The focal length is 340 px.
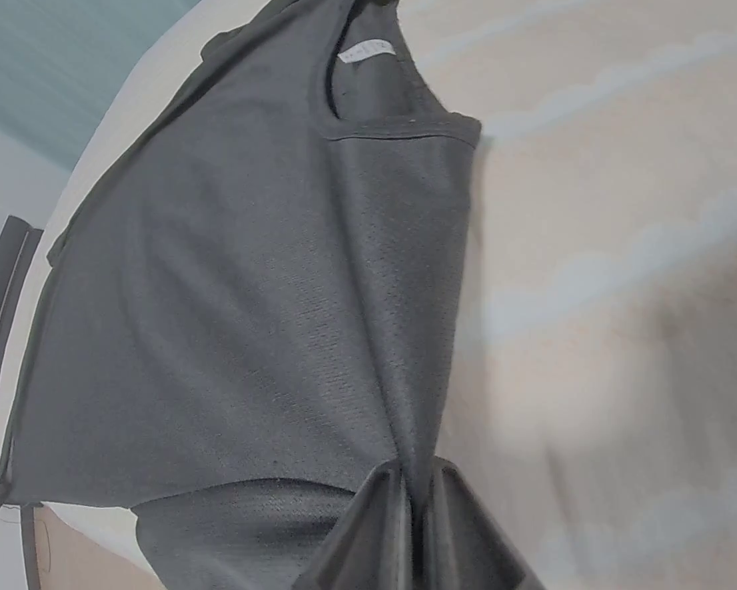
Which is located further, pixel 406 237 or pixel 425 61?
pixel 425 61

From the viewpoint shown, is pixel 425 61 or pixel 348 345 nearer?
pixel 348 345

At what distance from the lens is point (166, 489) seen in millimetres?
145

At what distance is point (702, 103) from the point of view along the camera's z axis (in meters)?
0.09

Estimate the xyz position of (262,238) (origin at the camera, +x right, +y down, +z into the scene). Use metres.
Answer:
(-0.050, -0.027, 0.161)

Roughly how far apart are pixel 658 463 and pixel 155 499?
211mm

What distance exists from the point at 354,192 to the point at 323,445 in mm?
92

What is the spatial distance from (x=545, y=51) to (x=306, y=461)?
0.21 meters

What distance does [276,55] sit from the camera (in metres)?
0.24

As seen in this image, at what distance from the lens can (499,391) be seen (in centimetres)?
9.9

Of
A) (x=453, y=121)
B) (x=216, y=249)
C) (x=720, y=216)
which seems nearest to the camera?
(x=720, y=216)

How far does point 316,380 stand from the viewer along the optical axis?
0.392 feet

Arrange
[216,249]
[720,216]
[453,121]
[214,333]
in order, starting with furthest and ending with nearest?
[216,249]
[214,333]
[453,121]
[720,216]

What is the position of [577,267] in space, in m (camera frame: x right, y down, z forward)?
(0.067, -0.009, 0.099)

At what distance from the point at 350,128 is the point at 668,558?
0.642ft

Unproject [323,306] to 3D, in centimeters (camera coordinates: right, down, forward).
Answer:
(-1.7, 0.4, 12.7)

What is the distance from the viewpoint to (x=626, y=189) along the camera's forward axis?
9.7 cm

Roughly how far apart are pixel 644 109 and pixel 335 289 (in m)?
0.14

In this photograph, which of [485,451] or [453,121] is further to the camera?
[453,121]

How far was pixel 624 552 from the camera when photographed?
0.212 ft

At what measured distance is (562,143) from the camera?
115mm

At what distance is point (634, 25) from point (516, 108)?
0.08m

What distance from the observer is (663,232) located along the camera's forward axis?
0.09 m
